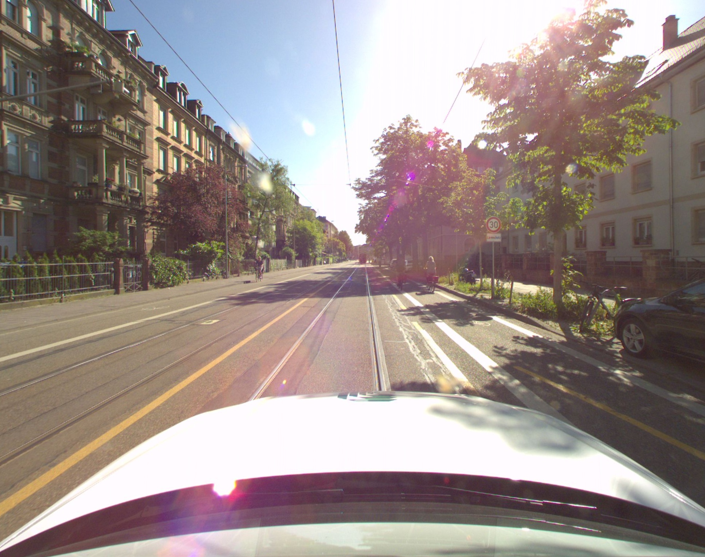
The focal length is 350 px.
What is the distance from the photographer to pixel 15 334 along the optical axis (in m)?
8.08

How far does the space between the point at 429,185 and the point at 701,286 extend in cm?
2441

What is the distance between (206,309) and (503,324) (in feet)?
28.3

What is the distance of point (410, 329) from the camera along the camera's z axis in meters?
7.60

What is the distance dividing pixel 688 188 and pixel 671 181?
3.38 ft

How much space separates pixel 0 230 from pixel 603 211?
33.0 meters

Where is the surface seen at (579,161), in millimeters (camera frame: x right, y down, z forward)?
(6605, -3359, 9918)

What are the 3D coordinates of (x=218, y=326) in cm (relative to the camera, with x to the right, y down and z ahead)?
(-307, 108, 829)

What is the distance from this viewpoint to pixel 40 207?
18.6 metres

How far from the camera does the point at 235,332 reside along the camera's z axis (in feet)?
25.1

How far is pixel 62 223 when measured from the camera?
65.2ft

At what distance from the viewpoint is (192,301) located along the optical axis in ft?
45.3

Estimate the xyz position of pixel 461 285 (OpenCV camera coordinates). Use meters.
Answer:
(5.23, 0.32, 16.82)

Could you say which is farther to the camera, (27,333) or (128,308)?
(128,308)

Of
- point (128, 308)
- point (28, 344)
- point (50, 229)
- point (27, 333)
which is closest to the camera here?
point (28, 344)

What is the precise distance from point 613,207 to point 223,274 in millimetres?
26923

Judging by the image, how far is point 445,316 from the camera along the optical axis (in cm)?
951

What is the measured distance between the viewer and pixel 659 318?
5015mm

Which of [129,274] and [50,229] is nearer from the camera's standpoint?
[129,274]

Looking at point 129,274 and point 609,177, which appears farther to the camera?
point 609,177

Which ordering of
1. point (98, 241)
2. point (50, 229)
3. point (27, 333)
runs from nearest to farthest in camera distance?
point (27, 333) < point (98, 241) < point (50, 229)

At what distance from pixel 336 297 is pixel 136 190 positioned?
1723cm

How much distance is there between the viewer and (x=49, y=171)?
62.8 ft
